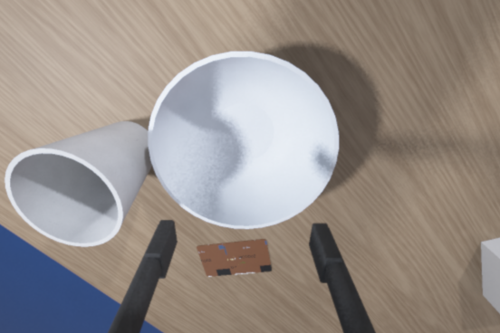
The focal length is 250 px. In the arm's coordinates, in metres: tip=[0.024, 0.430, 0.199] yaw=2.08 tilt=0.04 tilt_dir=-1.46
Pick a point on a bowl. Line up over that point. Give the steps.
Bowl: at (243, 139)
Going straight down, the gripper lands at: (248, 139)
Gap right in the picture ≈ -0.005 m
Gap up in the picture ≈ -0.001 m
Picture right, in the arm's axes = (cos(yaw), sin(yaw)) = (cos(2.08), sin(2.08)) = (-0.487, 0.873)
Picture up, in the arm's axes = (-sin(yaw), cos(yaw)) = (-0.873, -0.487)
Move = gap right × picture right + gap up × picture up = -0.005 × (-0.487, 0.873) + (-0.001) × (-0.873, -0.487) = (0.003, -0.004) m
New position = tip + move = (0.024, 0.430) + (0.003, -0.004) = (0.027, 0.426) m
Distance to move = √(0.003² + (-0.004)²) = 0.005 m
Lined up already (within 0.02 m)? 0.005 < 0.02, so yes
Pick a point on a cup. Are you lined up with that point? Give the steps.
Cup: at (75, 189)
Going straight down, the gripper lands at: (248, 139)
Gap right in the picture ≈ -0.144 m
Gap up in the picture ≈ -0.028 m
Picture right, in the arm's axes = (cos(yaw), sin(yaw)) = (cos(2.08), sin(2.08)) = (-0.487, 0.873)
Picture up, in the arm's axes = (-sin(yaw), cos(yaw)) = (-0.873, -0.487)
Move = gap right × picture right + gap up × picture up = -0.144 × (-0.487, 0.873) + (-0.028) × (-0.873, -0.487) = (0.095, -0.112) m
New position = tip + move = (0.024, 0.430) + (0.095, -0.112) = (0.119, 0.318) m
Distance to move = √(0.095² + (-0.112)²) = 0.147 m
Lined up (within 0.02 m)? 0.147 ≥ 0.02, so no
